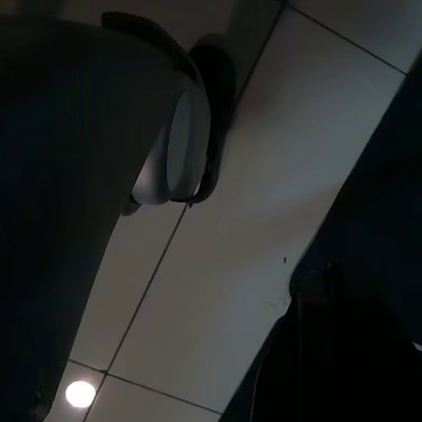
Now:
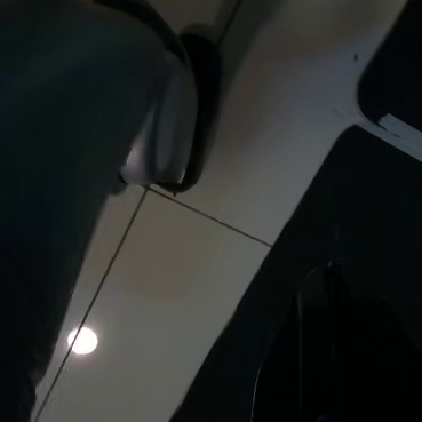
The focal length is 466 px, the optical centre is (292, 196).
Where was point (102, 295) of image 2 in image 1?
out of view
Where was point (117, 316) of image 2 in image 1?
out of view
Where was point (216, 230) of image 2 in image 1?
out of view
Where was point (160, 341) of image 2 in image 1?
out of view
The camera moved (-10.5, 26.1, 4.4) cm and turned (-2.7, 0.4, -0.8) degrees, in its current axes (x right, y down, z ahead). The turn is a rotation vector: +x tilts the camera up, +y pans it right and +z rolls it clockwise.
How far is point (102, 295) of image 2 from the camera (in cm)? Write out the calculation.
In image 1: out of view, so can't triangulate
Estimated depth ~ 61.8 cm
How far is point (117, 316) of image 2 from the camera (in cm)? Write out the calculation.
In image 1: out of view, so can't triangulate
Estimated depth ~ 62.7 cm
